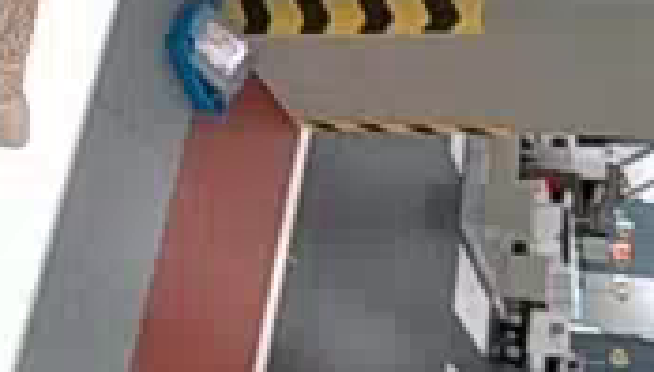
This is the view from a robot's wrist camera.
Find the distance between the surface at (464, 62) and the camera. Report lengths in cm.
248
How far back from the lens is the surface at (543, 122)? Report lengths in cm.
278
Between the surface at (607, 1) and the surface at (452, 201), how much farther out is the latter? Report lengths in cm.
421
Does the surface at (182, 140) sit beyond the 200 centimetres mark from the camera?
Yes.
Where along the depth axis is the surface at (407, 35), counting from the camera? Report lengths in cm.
237
